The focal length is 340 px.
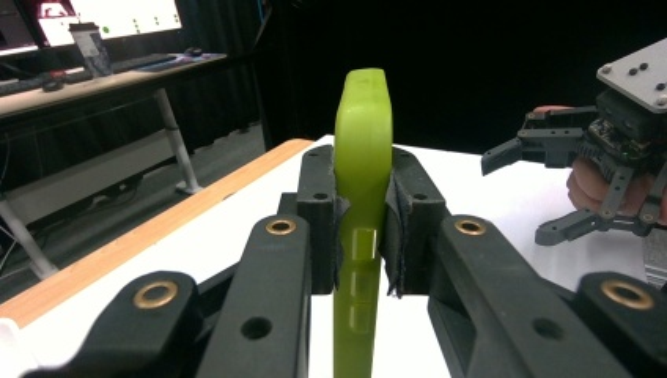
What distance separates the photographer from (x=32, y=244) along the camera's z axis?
134.8cm

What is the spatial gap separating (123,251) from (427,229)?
50.0 cm

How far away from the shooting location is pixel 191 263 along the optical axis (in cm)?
40.0

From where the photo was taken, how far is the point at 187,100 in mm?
2234

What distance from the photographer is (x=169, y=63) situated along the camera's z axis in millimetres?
1344

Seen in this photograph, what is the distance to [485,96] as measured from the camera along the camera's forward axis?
1.024 metres

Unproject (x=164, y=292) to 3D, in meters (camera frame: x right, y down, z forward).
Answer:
(-0.030, 0.018, 0.061)

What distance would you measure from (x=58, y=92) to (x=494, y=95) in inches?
53.00

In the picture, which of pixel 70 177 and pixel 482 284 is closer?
pixel 482 284

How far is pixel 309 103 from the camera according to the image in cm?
154.7

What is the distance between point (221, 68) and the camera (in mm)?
1306

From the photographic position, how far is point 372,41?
120.1 centimetres

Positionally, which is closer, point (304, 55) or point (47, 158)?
point (304, 55)

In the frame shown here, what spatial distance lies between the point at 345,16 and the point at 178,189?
4.348ft

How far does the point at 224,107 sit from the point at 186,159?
2.565 feet

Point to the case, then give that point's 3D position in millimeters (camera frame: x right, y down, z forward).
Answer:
(362,158), at (8, -9, 96)

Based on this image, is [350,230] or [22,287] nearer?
[350,230]

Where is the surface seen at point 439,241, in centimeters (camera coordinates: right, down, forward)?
(2.5, 1.2, 8.0)
